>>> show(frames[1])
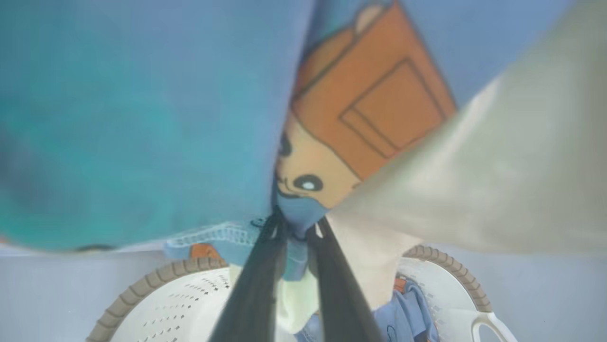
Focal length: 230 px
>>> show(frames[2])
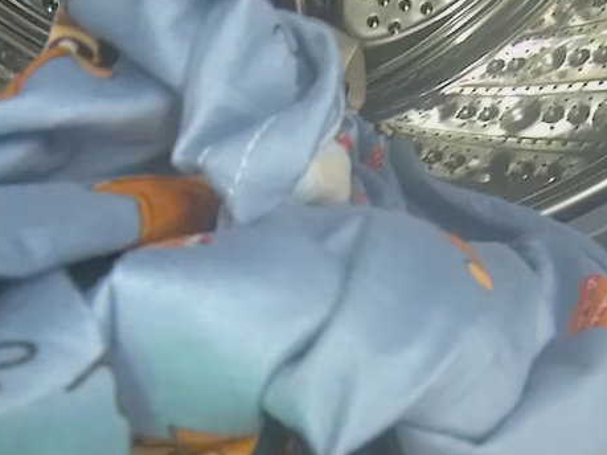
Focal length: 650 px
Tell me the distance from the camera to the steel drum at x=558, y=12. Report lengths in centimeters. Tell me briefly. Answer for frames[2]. Estimated at 43.7 centimeters.
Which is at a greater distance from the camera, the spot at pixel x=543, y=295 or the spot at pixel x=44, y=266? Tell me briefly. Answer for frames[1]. The spot at pixel x=543, y=295 is more distant.
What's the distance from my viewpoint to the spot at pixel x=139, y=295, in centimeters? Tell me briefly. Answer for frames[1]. Maybe 12.3 centimeters.
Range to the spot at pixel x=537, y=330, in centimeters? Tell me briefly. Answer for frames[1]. Roughly 33.1 centimeters from the viewpoint.
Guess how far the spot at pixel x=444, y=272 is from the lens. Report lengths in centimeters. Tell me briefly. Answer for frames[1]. About 18.5 centimeters.
